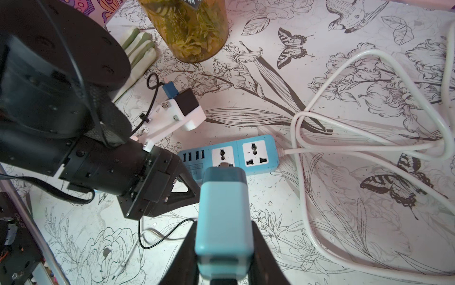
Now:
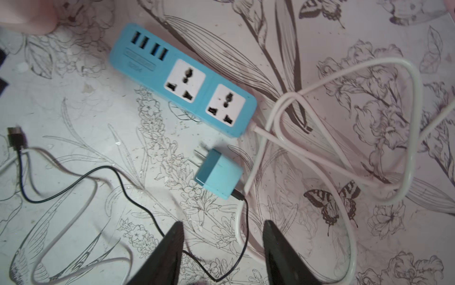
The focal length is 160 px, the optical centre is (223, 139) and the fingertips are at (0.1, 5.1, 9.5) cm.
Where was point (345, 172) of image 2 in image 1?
[389, 148]
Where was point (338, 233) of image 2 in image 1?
[429, 213]
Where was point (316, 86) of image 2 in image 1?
[315, 99]
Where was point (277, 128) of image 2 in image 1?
[302, 141]
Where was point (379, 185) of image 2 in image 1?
[434, 143]
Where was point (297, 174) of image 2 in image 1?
[342, 171]
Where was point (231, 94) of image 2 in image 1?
[253, 144]
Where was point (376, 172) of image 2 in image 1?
[424, 135]
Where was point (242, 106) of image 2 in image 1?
[265, 145]
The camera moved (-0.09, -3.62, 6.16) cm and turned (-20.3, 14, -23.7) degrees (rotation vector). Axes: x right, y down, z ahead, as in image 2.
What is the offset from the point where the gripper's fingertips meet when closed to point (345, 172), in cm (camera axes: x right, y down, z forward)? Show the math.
Same point in image 1: (389, 148)
Lens distortion: small
With the camera's turn undone = (389, 148) rotated by (20.3, -14, 23.7) degrees = (318, 142)
Disparity in y = 142 − 172 = -30 px
Pixels from centre = 142 − 139 = 3 px
Depth = (focal length × move down − pixels from centre × move ahead) / disparity = (160 × (-3.62) − 3 × 6.16) / (-30) = (-579.2 − 18.48) / (-30) = -597.68 / (-30) = 19.9 cm
Right of the camera ≈ 15.2 cm
Down from the camera ≈ 3.8 cm
From the fingertips = (right, down, depth) − fingertips = (15.2, 3.8, 19.9) − (0.1, 5.1, 9.5) = (15.1, -1.3, 10.4) cm
If I closed now, would that point be between the fingertips? no
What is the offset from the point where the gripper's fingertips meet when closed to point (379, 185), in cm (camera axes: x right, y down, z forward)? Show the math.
Same point in image 1: (434, 143)
Lens distortion: small
With the camera's turn undone = (434, 143) rotated by (20.3, -14, 23.7) degrees = (345, 151)
Disparity in x = 345 − 379 = -34 px
Pixels from centre = 345 − 223 = 122 px
Depth = (focal length × move right − pixels from centre × move ahead) / disparity = (160 × (-0.09) − 122 × 6.16) / (-34) = (-14.4 − 751.52) / (-34) = -765.92 / (-34) = 22.5 cm
Right of the camera ≈ 22.1 cm
Down from the camera ≈ 6.0 cm
From the fingertips = (right, down, depth) − fingertips = (22.1, 6.0, 22.5) − (0.1, 5.1, 9.5) = (22.0, 0.9, 13.0) cm
If I closed now, would that point be between the fingertips? no
